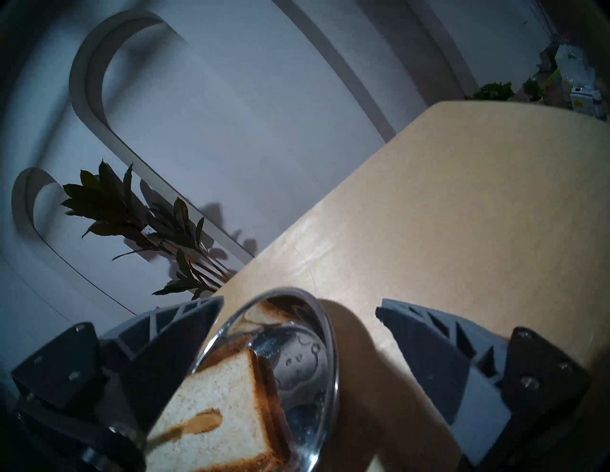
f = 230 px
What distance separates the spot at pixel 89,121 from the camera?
4 feet
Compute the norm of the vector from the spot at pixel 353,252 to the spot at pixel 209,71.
5 feet
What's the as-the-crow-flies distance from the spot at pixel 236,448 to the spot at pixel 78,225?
8 feet
